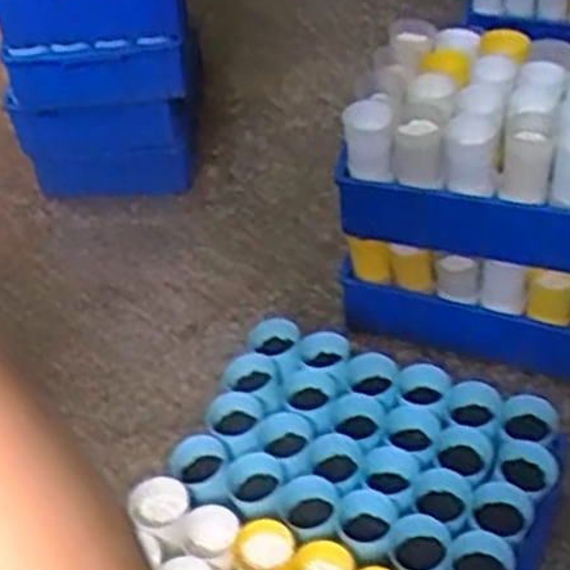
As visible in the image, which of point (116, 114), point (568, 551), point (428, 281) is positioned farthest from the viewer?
point (116, 114)

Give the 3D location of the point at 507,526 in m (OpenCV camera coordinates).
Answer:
(0.227, 0.246, 0.931)

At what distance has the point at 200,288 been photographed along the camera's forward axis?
1.386 m

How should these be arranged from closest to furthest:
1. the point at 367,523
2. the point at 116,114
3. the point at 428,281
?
the point at 367,523, the point at 428,281, the point at 116,114

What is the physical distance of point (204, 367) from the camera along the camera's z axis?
1262mm

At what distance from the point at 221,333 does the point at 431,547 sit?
0.473m

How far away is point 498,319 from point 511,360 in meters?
0.068

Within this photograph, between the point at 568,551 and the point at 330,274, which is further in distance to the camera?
the point at 330,274

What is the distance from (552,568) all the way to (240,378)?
426 mm

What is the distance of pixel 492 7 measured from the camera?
157.1cm

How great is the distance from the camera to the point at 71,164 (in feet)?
4.535

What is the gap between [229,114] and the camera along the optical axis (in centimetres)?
163.0

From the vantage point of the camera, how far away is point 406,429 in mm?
1035

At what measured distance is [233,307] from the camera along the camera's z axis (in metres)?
1.354

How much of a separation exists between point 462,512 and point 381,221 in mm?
394

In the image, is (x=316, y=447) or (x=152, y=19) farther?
(x=152, y=19)

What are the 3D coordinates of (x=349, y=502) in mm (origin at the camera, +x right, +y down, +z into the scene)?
(69, 232, 977)

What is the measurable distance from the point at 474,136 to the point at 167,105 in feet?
1.669

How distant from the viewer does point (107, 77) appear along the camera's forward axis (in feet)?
4.353

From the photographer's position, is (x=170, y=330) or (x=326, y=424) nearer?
(x=326, y=424)

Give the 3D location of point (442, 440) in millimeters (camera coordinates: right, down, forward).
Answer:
(174, 173, 1018)

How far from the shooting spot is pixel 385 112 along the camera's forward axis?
106.4cm

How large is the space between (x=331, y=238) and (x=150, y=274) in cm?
28.2
